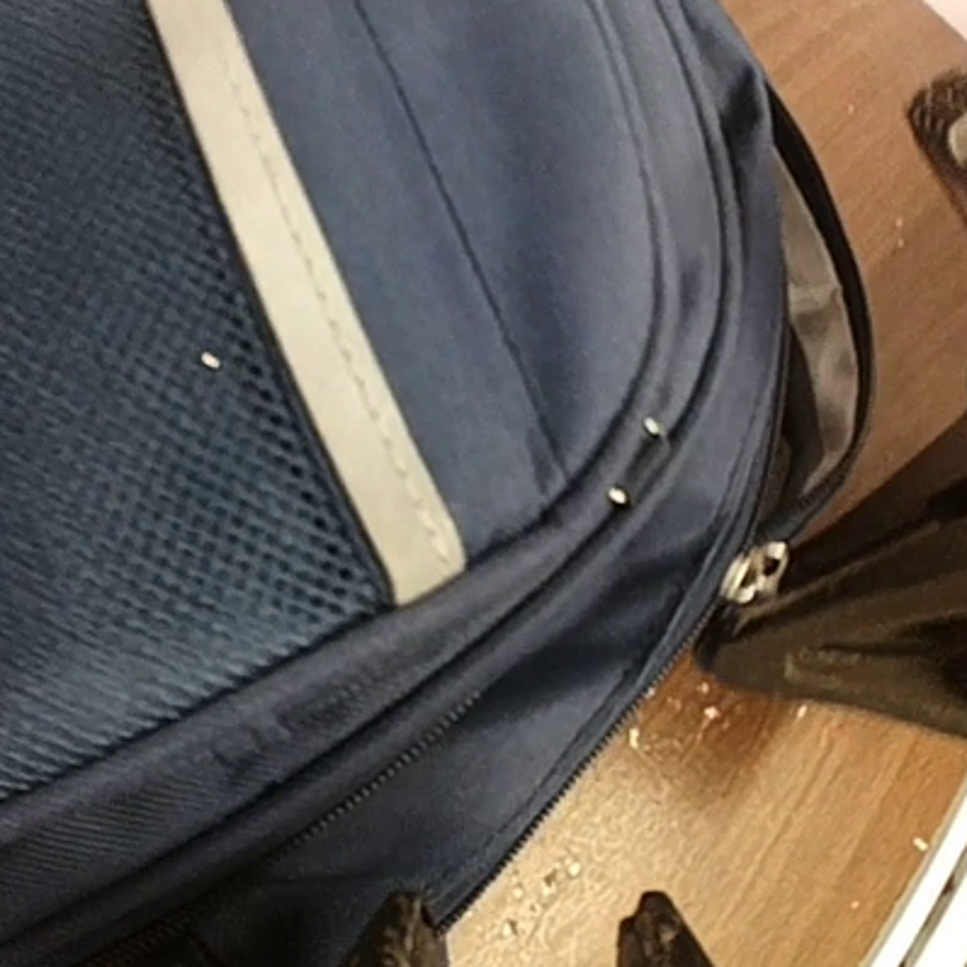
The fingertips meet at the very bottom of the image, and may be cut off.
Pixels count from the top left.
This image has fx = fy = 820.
Please say if the bag @ x=290, y=329 is on the left or right of the tool.

left

how far do I still have to push forward to be even with the bag @ x=290, y=329

roughly 25 mm

